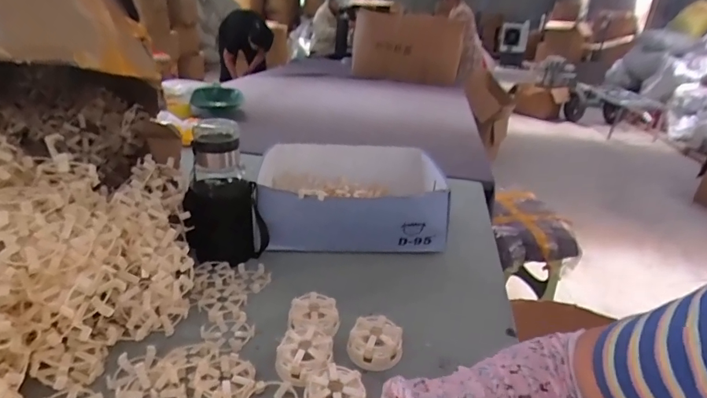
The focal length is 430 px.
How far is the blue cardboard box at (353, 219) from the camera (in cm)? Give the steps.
Edges: (257, 196), (450, 198)
Actual span ≈ 37.0 cm
Span in pixels = √((450 − 257)² + (198 − 196)²) = 193 px
Distance = focal length × actual span ÷ span in pixels = 430 × 37.0 ÷ 193 = 82.4 cm
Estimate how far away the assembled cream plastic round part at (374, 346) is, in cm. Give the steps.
Edges: (374, 315), (374, 371)
Actual span ≈ 7.0 cm
Span in pixels = 371 − 315 = 56 px
Distance = focal length × actual span ÷ span in pixels = 430 × 7.0 ÷ 56 = 53.8 cm
